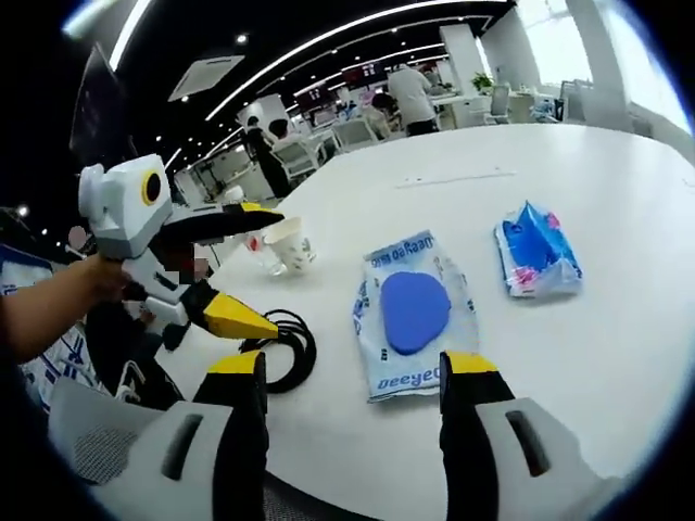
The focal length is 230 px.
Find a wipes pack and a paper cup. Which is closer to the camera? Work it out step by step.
Wipes pack: pixel (408, 369), depth ≈ 18.8 cm
Paper cup: pixel (286, 239), depth ≈ 33.8 cm
Comparison: 18.8 < 33.8
Closer: wipes pack
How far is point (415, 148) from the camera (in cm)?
78.0
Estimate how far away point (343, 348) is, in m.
0.241
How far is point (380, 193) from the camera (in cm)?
53.7
